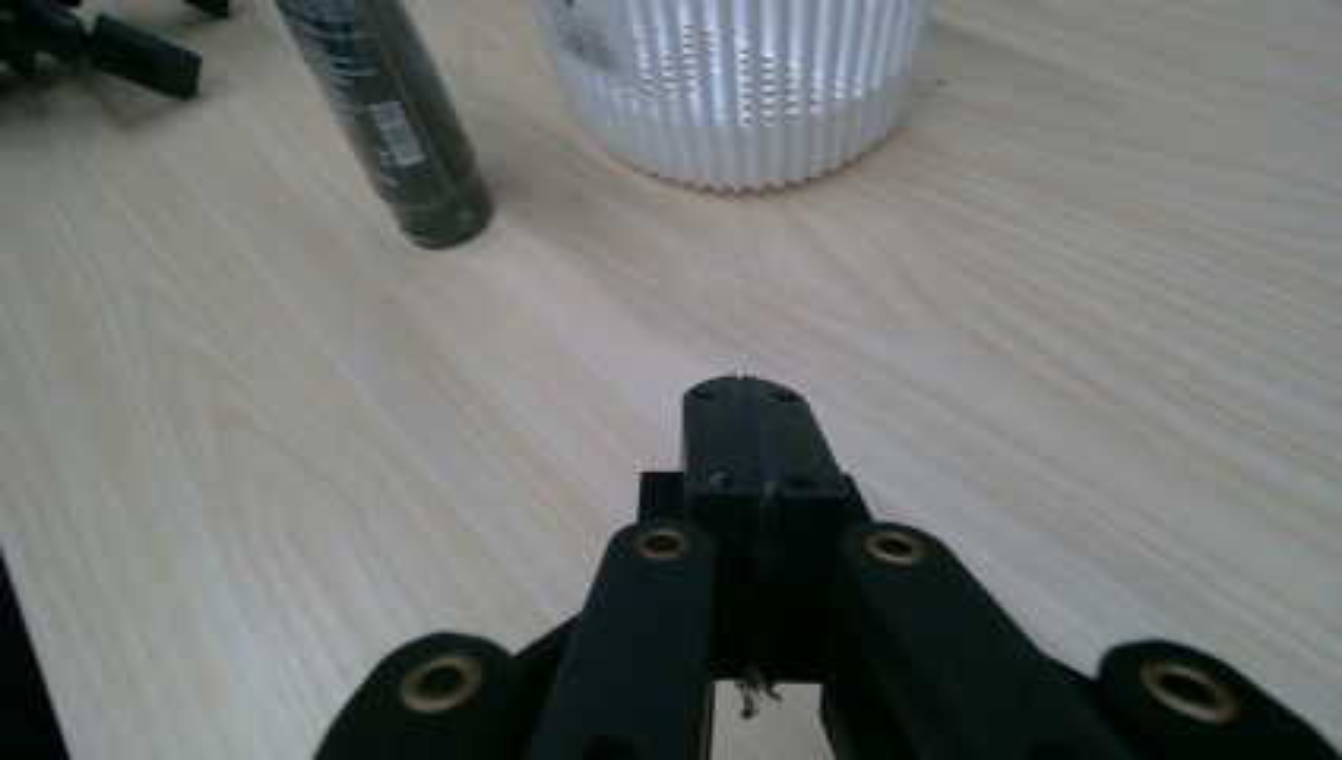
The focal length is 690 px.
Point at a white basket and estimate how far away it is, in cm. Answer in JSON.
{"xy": [739, 93], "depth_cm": 21.3}
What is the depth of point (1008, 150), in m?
0.25
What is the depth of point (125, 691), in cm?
17.7
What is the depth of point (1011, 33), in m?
0.29
